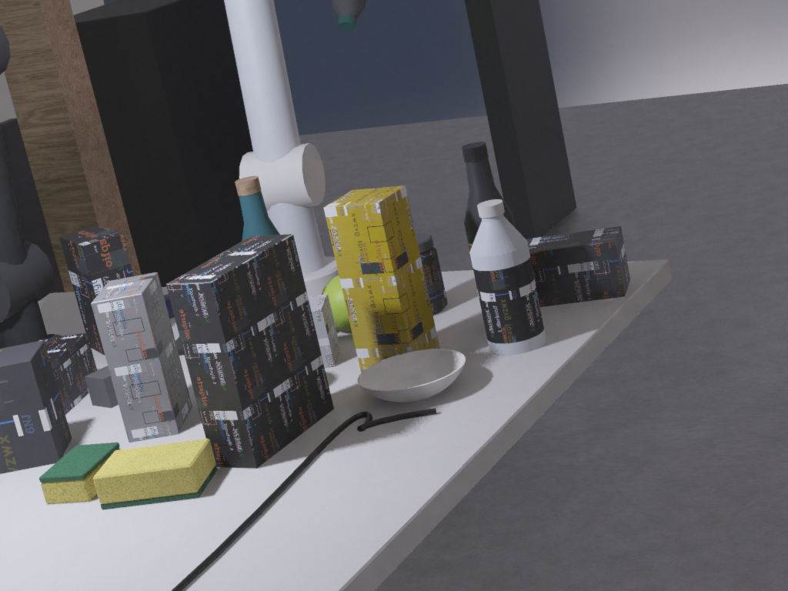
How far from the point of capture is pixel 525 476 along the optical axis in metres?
3.306

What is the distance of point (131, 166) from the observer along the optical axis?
4.598 meters

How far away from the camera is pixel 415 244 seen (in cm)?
198.4

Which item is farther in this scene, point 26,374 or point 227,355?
point 26,374

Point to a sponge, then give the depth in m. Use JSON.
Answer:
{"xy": [155, 474], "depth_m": 1.736}

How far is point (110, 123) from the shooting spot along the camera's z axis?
458.0 cm

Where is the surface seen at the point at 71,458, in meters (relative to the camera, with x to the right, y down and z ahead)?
(-0.356, 0.179, 1.840)

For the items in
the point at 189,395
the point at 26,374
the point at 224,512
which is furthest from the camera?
the point at 189,395

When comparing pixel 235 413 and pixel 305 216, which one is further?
pixel 305 216

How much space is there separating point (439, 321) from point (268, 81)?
1.417 feet

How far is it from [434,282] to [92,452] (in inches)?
20.98

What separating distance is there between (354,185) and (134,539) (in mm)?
4563

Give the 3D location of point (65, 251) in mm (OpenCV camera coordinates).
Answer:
(-455, -61, 2315)

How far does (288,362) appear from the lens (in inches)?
72.25

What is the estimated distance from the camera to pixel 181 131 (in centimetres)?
451.6

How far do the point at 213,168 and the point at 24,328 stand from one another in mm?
2409

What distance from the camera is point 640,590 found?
2.761 meters

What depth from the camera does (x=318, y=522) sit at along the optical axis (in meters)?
1.613
